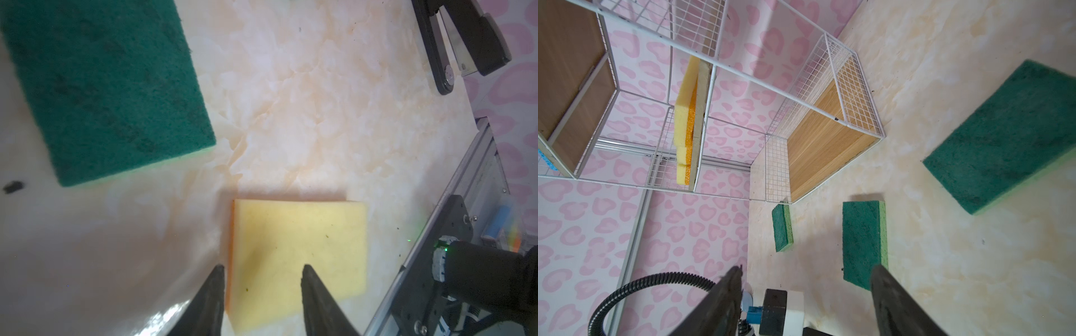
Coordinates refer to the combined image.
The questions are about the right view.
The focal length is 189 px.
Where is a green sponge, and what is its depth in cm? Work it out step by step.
Location: (862, 241)
Endpoints: (842, 245), (887, 245)
Span in the image = 887 − 842 = 45 px
Real span ≈ 7.1 cm
Distance = focal length × real span / span in the image = 189 × 7.1 / 45 = 29.8 cm
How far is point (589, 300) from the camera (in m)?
0.589
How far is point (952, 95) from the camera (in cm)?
22.2
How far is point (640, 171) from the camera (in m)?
0.777
